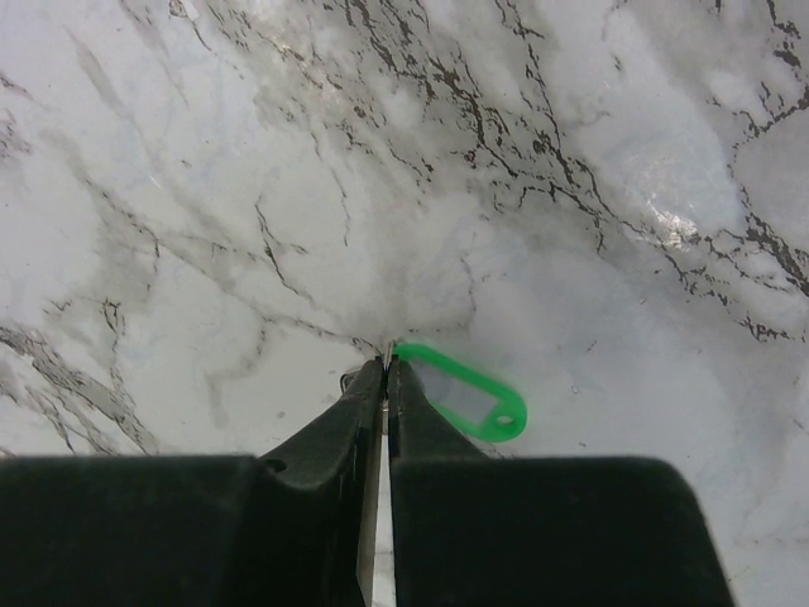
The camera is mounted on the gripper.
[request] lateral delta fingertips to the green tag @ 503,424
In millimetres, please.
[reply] 36 mm to the right to line up with the green tag @ 503,424.
